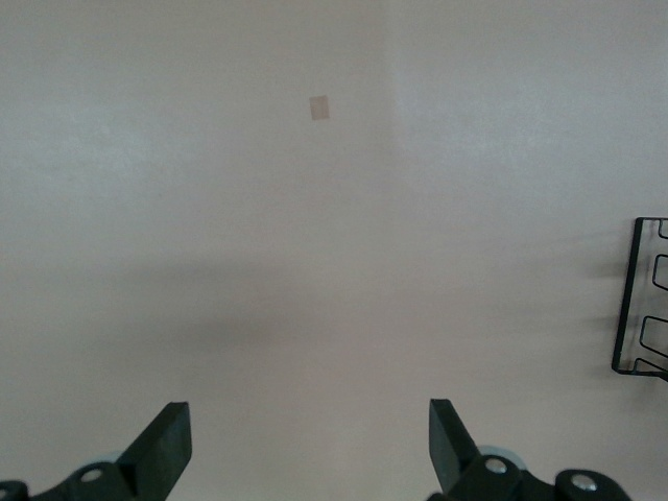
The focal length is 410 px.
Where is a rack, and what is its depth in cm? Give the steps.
Position in the image: (641, 299)
Endpoints: (639, 218), (639, 375)
Apparent span = 375 - 218 = 157 px
Physical span ≈ 22.9 cm
Distance from the camera = focal length × physical span / apparent span = 410 × 22.9 / 157 = 59.8 cm
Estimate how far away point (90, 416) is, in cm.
62.3
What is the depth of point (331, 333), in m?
0.591
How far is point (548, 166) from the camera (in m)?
0.545
